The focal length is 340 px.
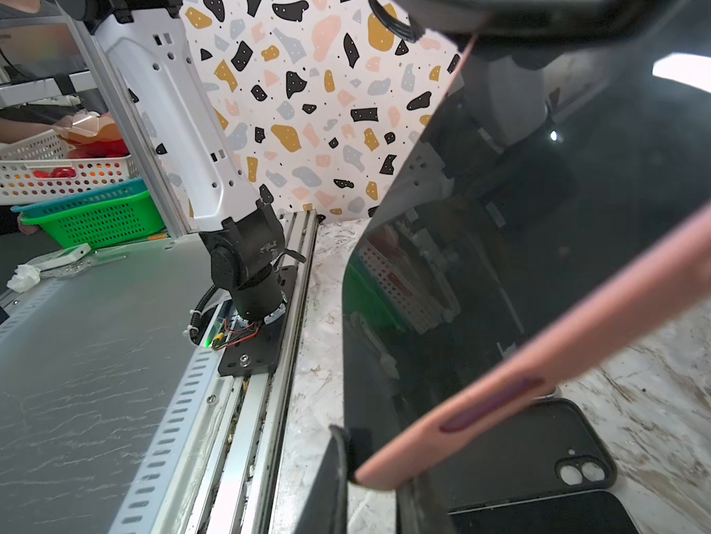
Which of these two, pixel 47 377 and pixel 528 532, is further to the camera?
pixel 47 377

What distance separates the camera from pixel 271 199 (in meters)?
0.749

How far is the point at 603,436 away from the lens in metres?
0.293

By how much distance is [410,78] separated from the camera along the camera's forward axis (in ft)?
2.077

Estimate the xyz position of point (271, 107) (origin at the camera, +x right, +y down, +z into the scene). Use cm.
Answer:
(-15.9, -28.6, 65.9)

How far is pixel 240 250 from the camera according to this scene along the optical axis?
395 mm

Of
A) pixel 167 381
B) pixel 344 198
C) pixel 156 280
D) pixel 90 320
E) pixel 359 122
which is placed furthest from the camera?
pixel 344 198

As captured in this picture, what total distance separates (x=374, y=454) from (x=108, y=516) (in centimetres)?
36.4

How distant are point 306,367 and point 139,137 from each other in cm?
54.1

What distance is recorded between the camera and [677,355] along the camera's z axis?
0.338 meters

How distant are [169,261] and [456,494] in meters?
0.612

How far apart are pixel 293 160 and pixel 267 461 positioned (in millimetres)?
532

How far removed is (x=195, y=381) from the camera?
0.422m

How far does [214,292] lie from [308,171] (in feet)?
1.009

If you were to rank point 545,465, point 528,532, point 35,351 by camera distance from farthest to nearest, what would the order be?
1. point 35,351
2. point 545,465
3. point 528,532

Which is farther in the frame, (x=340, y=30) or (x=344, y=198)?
(x=344, y=198)

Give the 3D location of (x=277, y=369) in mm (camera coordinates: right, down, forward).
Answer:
(-91, 113, 418)

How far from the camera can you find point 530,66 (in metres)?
0.062

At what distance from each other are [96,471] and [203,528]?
13.8cm

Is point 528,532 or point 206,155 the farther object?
point 206,155

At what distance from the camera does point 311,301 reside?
20.14 inches

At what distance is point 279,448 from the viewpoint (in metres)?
0.342

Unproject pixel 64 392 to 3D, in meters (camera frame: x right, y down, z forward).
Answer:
(-0.356, 0.143, 0.447)
